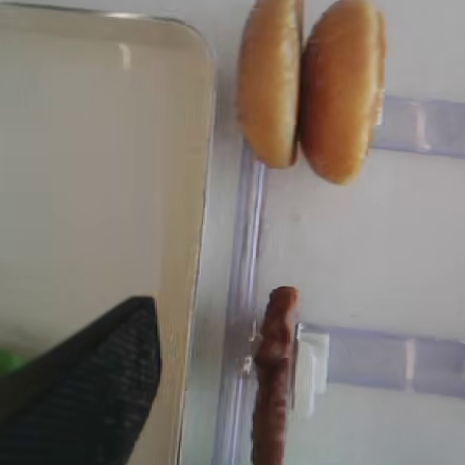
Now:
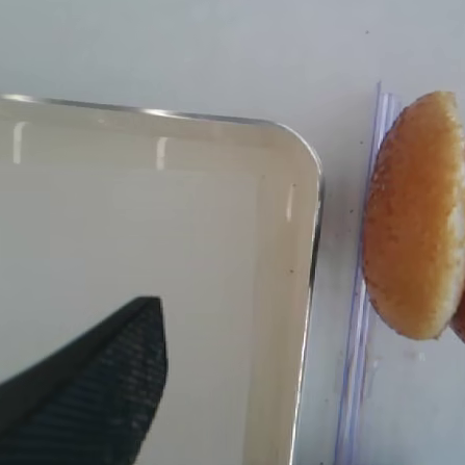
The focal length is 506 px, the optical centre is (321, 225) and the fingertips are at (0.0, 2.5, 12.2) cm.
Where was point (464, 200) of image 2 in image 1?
[294, 44]
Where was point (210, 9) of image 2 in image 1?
out of view
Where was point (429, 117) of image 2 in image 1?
out of view
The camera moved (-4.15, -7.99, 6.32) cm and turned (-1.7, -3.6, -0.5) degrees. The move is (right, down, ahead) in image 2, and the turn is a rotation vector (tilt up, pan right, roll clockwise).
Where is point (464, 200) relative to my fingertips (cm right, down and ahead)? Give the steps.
In image 1: (294, 44)
Lens distortion: small
Corrected for the turn = (294, 44) rotated by (1.7, 3.6, 0.5) degrees = (327, 27)
Shift in y = 27 − 200 = -173 px
Pixels from centre = 27 − 225 = -198 px
Depth = (focal length × move down − pixels from centre × move ahead) / shift = (506 × (-7.99) − (-198) × 6.32) / (-173) = (-4042.94 − (-1251.36)) / (-173) = -2791.58 / (-173) = 16.1 cm
Right of the camera = (x − centre x) × depth / focal length = (464 − 321) × 16.1 / 506 = 4.6 cm
Down from the camera = (y − centre y) × depth / focal length = (200 − 225) × 16.1 / 506 = -0.8 cm
From the fingertips = (right, down, depth) − fingertips = (4.6, -0.8, 16.1) − (0.0, 2.5, 12.2) = (4.6, -3.3, 3.9) cm
Between the fingers? no
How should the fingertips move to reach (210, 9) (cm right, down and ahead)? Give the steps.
In image 1: out of view, so can't triangulate
Depth ≈ 25.3 cm
Right of the camera = (x − centre x) × depth / focal length = (210 − 321) × 25.3 / 506 = -5.6 cm
Down from the camera = (y − centre y) × depth / focal length = (9 − 225) × 25.3 / 506 = -10.8 cm
From the fingertips = (right, down, depth) − fingertips = (-5.6, -10.8, 25.3) − (0.0, 2.5, 12.2) = (-5.6, -13.3, 13.1) cm
Between the fingers? no
